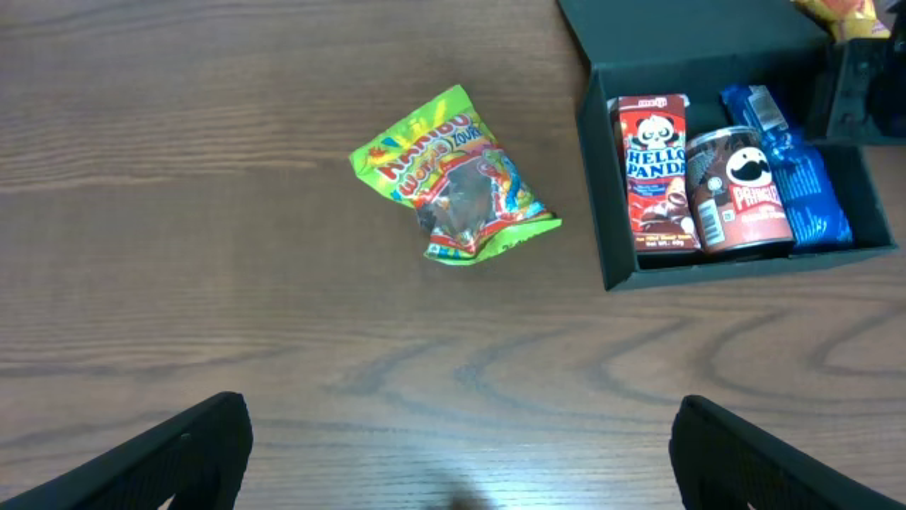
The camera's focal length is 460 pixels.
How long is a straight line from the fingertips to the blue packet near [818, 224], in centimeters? about 39.4 cm
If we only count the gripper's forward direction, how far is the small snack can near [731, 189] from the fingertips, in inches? about 11.3 in
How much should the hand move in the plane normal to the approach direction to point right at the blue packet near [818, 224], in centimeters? right: 28.6 cm / down: 6.4 cm
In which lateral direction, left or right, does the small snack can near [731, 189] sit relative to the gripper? right
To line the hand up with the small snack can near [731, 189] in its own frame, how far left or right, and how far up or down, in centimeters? right: 22.4 cm / down: 4.4 cm
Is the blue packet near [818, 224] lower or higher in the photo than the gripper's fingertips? higher
